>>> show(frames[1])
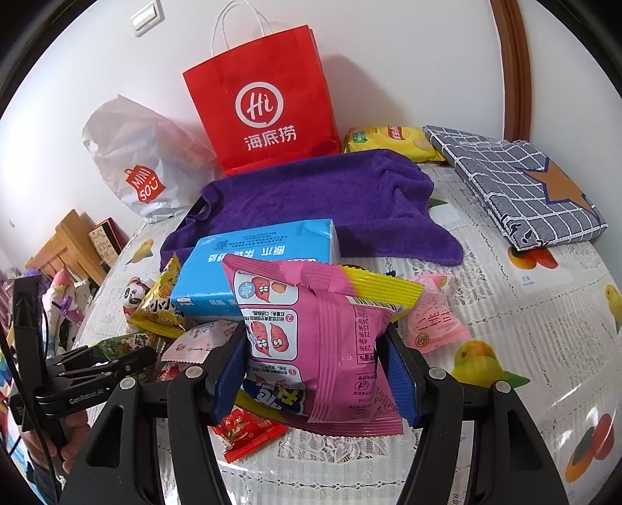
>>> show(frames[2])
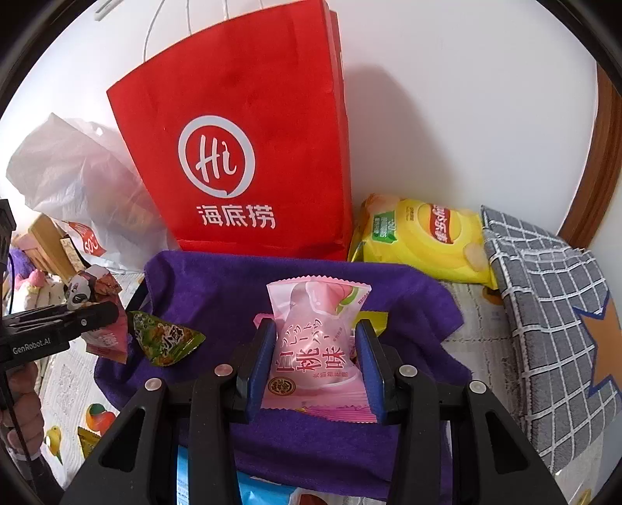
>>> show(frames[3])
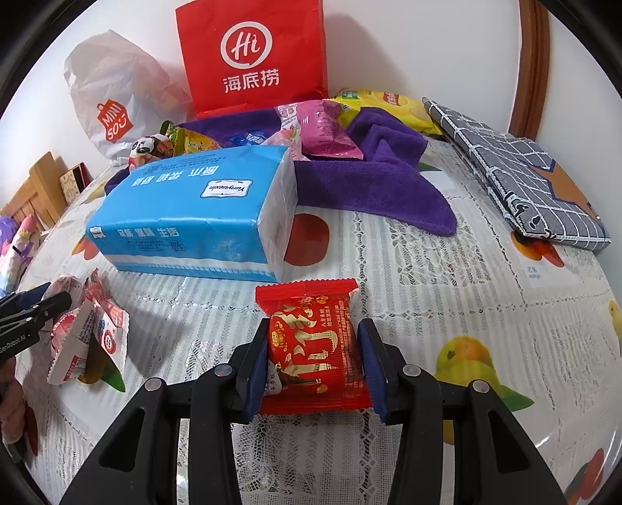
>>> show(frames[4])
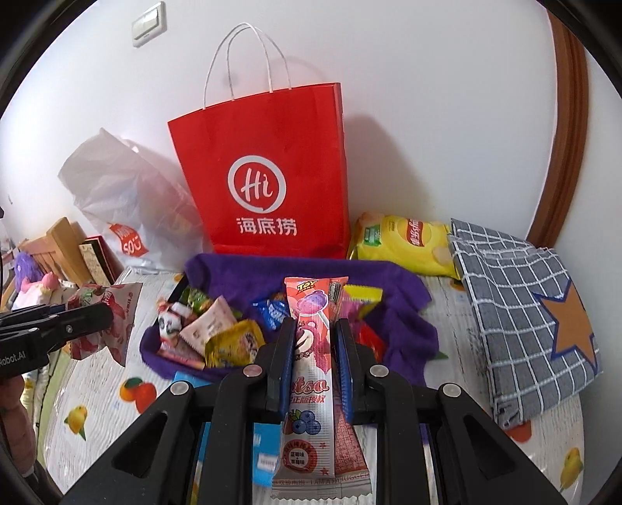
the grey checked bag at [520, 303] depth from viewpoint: 266 millimeters.
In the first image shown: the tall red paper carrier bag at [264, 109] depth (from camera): 329 millimeters.
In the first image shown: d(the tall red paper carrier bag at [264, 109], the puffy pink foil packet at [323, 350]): 387 millimeters.
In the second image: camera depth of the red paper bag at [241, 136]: 165 millimeters.
